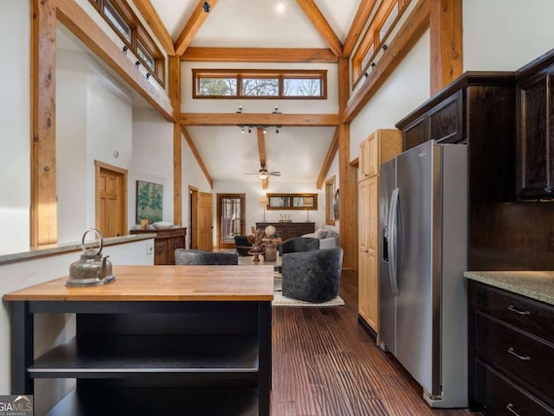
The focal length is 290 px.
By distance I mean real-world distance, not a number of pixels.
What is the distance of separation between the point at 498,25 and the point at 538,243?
161 centimetres

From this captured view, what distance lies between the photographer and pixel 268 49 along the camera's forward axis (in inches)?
253

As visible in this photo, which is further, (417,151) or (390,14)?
(390,14)

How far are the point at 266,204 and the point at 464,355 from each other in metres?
8.50

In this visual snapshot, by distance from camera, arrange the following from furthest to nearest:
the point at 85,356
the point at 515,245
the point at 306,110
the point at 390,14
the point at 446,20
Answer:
the point at 306,110, the point at 390,14, the point at 446,20, the point at 515,245, the point at 85,356

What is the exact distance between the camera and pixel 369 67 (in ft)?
15.7

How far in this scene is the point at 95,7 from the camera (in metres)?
3.68

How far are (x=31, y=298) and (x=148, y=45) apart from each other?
5.55 m

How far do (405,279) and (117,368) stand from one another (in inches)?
75.6

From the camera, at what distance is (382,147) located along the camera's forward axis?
9.20 ft

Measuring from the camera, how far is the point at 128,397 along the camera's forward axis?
5.66 feet

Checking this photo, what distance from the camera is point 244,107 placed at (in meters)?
6.64

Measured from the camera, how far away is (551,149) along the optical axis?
1.53 metres

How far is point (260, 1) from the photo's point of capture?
5624 millimetres

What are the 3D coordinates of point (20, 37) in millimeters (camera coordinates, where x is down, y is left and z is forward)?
(-1370, 2056, 2376)

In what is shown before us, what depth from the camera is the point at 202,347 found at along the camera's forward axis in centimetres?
160

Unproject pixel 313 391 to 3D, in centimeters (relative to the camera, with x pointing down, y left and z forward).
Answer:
(132, -26, 209)

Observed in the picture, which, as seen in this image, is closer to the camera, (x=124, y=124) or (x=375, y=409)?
(x=375, y=409)

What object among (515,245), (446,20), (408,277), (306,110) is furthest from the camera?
(306,110)

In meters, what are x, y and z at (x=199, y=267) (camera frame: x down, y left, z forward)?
(0.42, 0.55, 2.07)

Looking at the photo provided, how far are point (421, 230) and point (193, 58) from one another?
6.35 metres

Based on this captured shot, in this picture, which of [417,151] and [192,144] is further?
[192,144]

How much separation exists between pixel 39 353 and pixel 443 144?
2600mm
